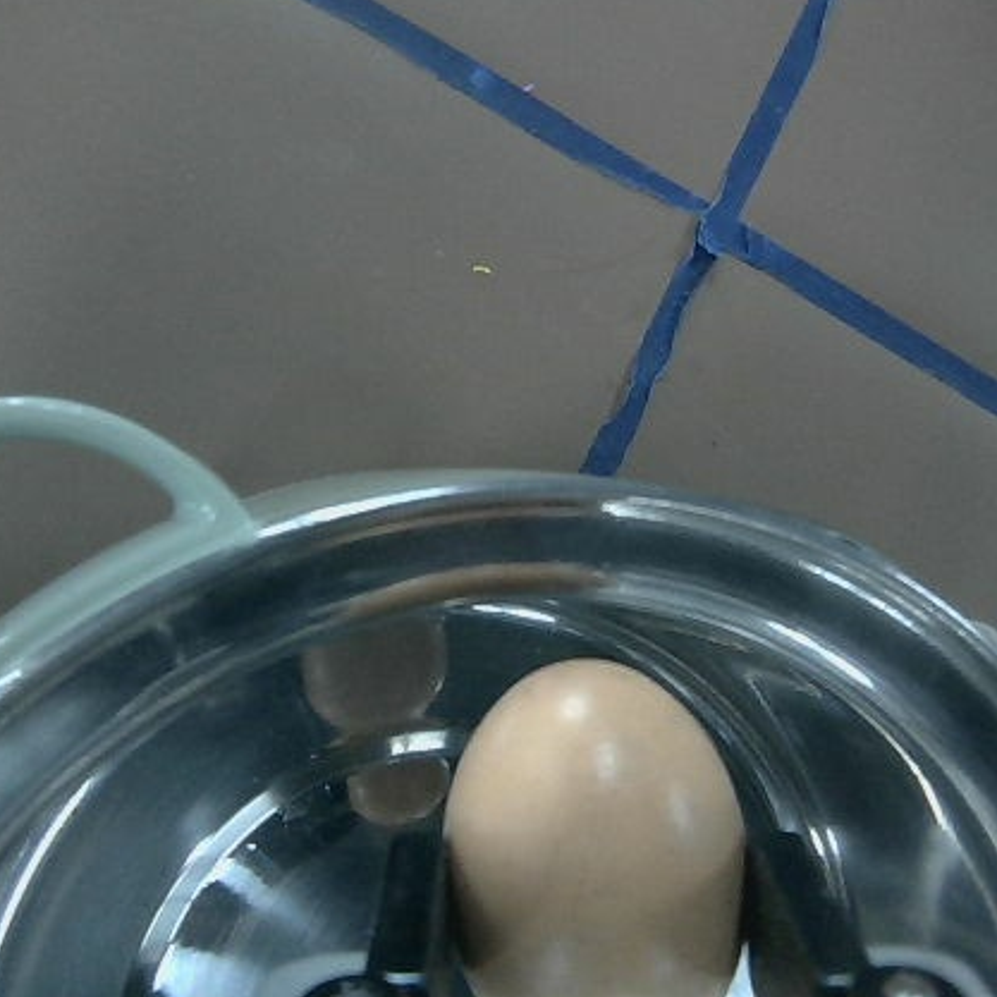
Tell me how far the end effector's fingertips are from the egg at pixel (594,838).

0.9 cm.

